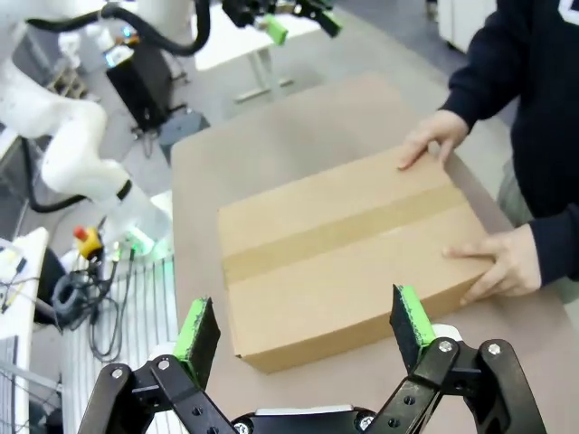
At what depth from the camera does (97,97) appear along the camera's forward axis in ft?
11.249

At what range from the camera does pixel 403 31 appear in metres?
2.721

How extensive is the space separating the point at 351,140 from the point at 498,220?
346mm

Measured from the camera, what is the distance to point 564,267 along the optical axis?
290 millimetres

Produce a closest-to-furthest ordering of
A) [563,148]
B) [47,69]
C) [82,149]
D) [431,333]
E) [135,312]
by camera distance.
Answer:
[431,333] < [563,148] < [82,149] < [135,312] < [47,69]

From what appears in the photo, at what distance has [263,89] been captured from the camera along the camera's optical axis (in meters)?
2.375

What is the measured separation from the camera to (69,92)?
329.5cm

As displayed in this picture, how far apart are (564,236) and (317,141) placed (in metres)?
0.531

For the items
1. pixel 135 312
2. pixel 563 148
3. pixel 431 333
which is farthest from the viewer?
pixel 135 312

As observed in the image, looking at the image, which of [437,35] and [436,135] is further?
[437,35]

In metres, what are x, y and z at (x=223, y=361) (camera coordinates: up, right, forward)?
(-0.212, -0.102, 0.471)

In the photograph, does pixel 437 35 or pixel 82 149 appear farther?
pixel 437 35

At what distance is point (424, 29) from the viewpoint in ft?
8.820

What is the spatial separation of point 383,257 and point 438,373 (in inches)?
12.53

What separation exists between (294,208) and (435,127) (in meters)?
0.253

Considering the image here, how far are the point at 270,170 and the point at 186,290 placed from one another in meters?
0.301

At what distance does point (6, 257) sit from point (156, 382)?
1.110 meters

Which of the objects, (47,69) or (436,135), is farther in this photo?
(47,69)

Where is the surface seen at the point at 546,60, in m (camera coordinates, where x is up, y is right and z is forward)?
(0.237, 0.372, 0.328)

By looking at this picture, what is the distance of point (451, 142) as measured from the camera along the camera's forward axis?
1.532ft

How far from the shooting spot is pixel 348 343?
408 mm

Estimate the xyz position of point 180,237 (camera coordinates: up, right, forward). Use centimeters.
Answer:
(-2.8, -22.0, 63.8)

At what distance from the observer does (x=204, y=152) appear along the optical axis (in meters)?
0.783
